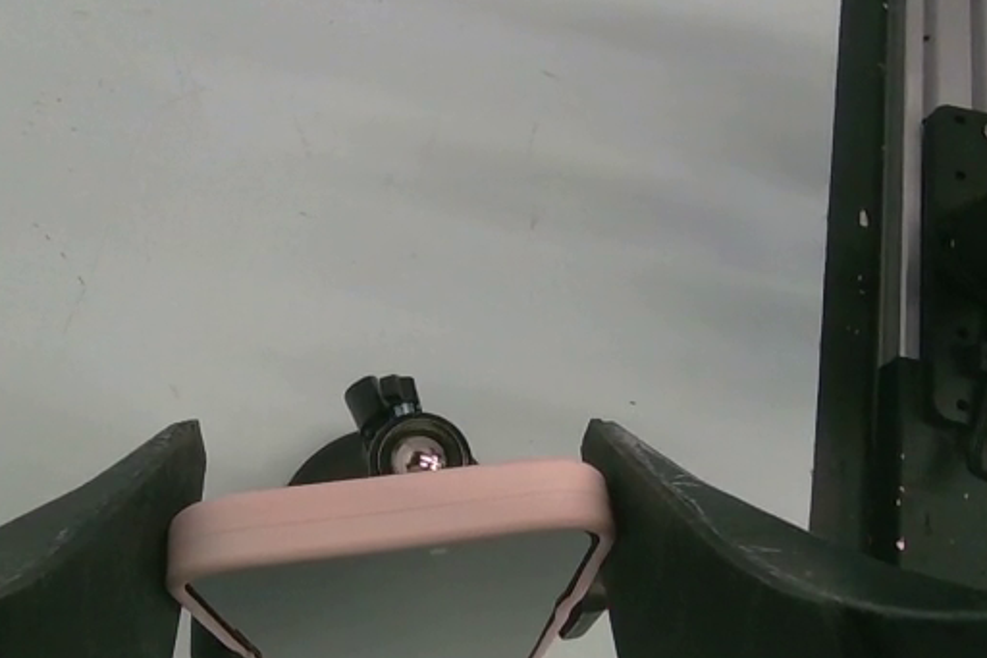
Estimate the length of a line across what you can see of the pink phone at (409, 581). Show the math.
Real size ≈ 7.3 cm
Endpoints: (186, 607), (602, 559)
Apparent size = √((602 − 186)² + (607 − 559)²) = 419 px
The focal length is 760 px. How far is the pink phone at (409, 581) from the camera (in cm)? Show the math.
Distance = focal length × real size / apparent size = 760 × 7.3 / 419 = 13.2 cm
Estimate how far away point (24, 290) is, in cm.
40.8
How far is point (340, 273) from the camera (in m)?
0.414
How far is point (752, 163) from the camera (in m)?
0.445
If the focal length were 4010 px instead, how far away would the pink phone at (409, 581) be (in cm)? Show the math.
Distance = focal length × real size / apparent size = 4010 × 7.3 / 419 = 69.9 cm
